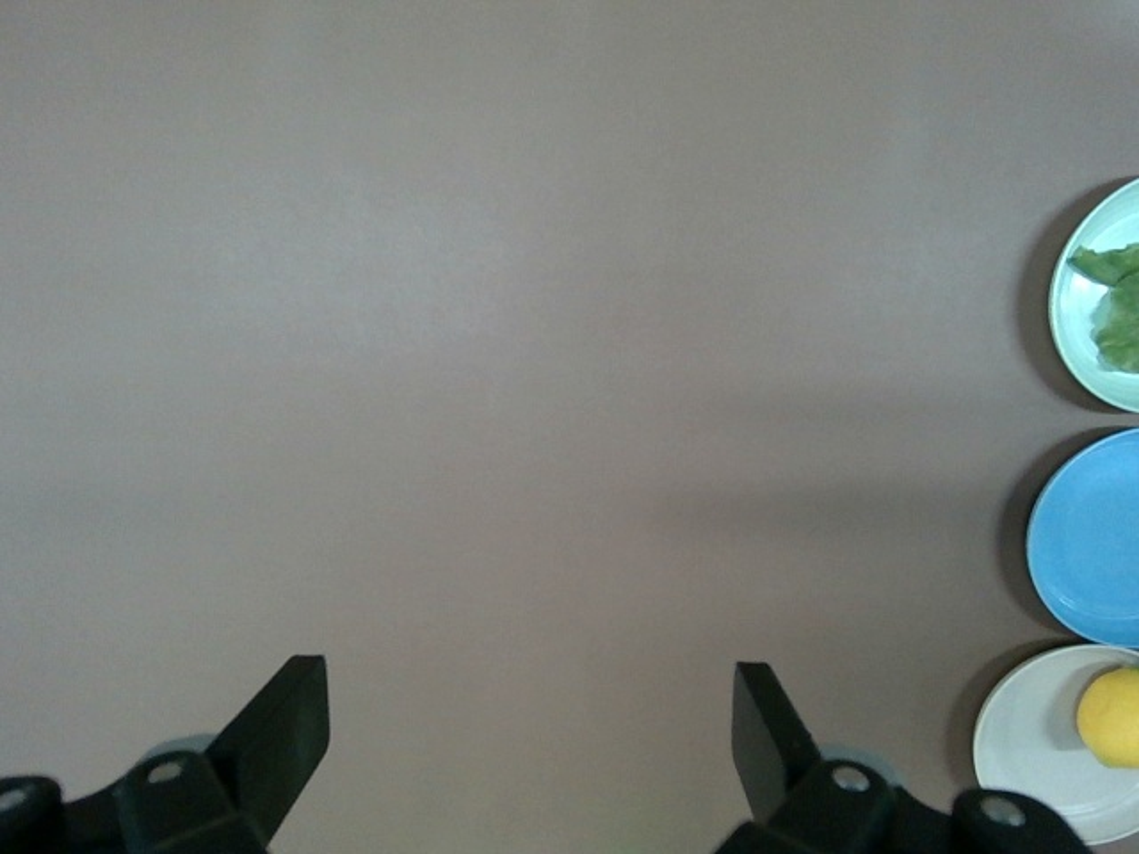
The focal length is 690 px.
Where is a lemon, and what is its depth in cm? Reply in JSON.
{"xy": [1113, 717], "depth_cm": 59.5}
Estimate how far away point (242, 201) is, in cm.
59.1
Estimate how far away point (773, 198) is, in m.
0.578
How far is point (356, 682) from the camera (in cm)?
65.6
